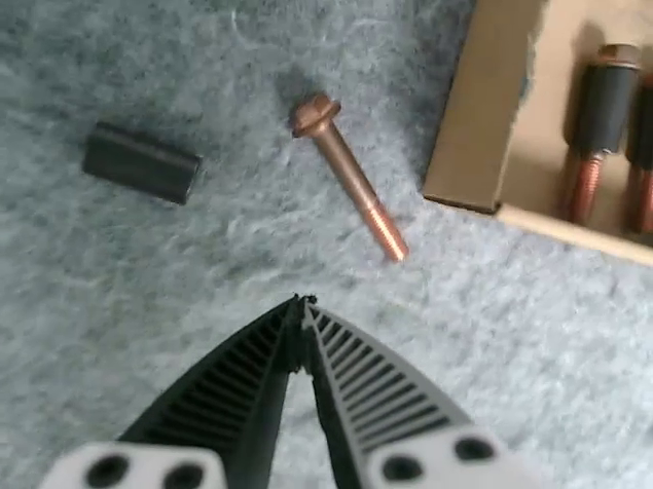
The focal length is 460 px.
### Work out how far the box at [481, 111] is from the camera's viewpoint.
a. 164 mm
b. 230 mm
a

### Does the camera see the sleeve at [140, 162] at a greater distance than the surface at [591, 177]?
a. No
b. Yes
a

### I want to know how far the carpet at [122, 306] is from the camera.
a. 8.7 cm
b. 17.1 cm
b

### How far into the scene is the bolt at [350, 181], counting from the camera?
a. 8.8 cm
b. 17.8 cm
b

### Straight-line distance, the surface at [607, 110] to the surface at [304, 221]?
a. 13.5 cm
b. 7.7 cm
a

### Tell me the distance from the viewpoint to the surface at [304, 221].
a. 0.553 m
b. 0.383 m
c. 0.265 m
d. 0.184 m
d

